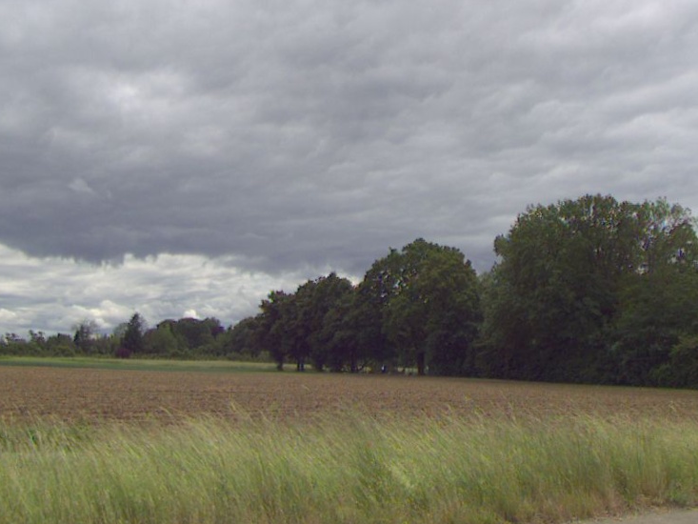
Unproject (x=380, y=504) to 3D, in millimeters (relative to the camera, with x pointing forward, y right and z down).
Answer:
(8085, 263, 2028)

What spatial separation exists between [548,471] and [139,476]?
4.38 meters

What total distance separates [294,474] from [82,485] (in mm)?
1986

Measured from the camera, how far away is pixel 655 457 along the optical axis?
10624mm

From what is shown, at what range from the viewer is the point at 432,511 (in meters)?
8.32

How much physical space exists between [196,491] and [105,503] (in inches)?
31.6

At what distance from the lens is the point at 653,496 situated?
396 inches

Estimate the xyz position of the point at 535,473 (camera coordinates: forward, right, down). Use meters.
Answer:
(9.54, 1.88, 2.06)

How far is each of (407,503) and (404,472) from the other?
535 millimetres

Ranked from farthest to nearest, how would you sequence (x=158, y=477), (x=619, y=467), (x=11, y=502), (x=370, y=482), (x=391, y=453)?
(x=619, y=467), (x=391, y=453), (x=370, y=482), (x=158, y=477), (x=11, y=502)

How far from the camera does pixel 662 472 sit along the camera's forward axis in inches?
419

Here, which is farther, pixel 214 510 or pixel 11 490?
pixel 214 510

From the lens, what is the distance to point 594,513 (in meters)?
9.15

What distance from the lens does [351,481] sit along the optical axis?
8454 millimetres

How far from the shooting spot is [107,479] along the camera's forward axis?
7218 millimetres

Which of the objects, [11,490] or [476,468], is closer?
[11,490]

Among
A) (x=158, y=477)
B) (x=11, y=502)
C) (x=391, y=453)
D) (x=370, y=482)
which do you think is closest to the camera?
(x=11, y=502)

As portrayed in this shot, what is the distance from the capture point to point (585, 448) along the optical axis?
33.3 ft

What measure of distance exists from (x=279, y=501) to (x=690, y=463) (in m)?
5.44

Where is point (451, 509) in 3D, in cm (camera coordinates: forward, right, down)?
(837, 91, 214)

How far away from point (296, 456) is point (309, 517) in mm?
957

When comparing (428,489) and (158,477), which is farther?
(428,489)

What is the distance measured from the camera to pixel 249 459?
7842 mm
